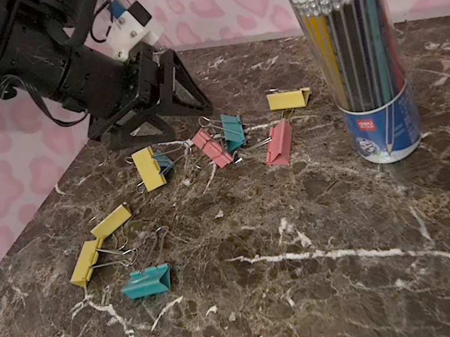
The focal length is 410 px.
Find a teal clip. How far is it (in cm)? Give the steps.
Position in the image: (148, 281)
Edges: (123, 287), (169, 277)
Size in the image = √((169 − 123)² + (287 − 277)²) = 47 px
Real size ≈ 5.3 cm
Depth = focal length × real size ÷ size in the image = 410 × 5.3 ÷ 47 = 46.2 cm
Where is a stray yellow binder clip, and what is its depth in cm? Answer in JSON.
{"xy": [87, 257], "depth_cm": 49.5}
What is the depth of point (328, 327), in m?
0.33
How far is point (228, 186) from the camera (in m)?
0.48
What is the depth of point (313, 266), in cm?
36.6
